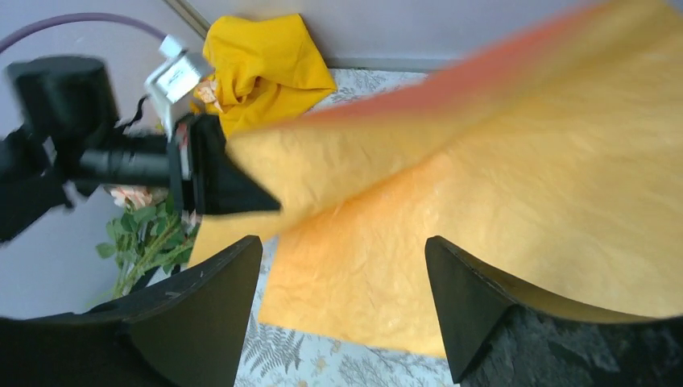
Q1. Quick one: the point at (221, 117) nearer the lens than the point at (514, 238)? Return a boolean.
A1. False

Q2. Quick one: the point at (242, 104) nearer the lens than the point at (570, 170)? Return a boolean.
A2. False

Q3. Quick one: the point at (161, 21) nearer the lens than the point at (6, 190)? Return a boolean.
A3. False

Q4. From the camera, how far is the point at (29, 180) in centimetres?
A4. 28.1 centimeters.

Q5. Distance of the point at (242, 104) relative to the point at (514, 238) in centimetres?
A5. 57.2 centimeters.

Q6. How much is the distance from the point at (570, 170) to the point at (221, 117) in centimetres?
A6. 65.4 centimeters.

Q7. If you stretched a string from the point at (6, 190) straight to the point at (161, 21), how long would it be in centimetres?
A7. 60.8 centimeters.

